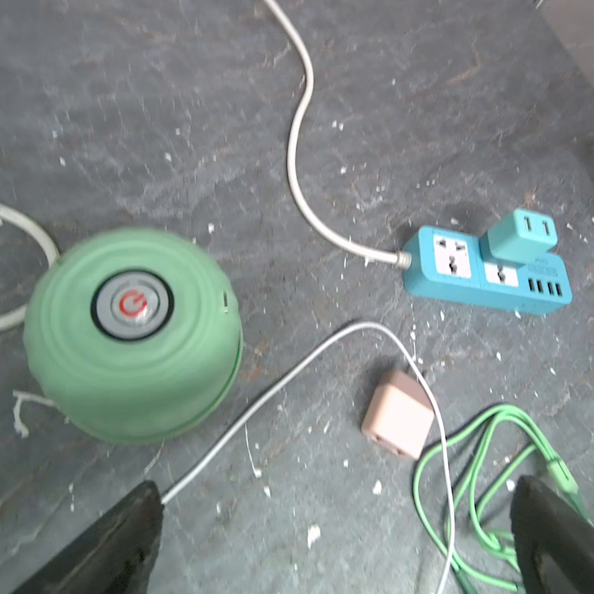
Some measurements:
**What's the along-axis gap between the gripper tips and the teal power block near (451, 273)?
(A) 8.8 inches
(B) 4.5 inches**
(A)

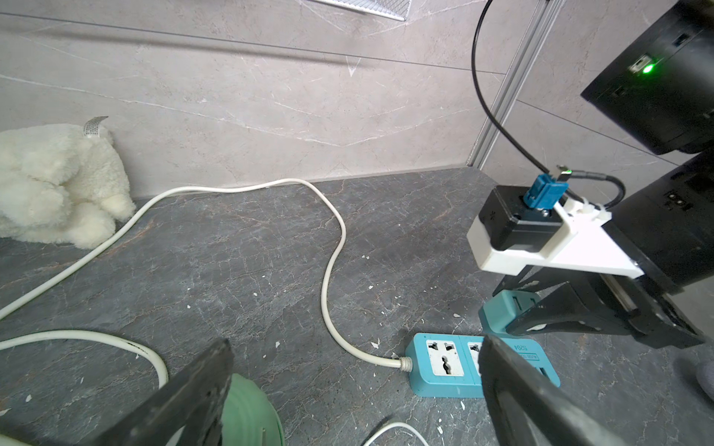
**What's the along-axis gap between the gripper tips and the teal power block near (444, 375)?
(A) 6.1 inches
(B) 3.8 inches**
(B)

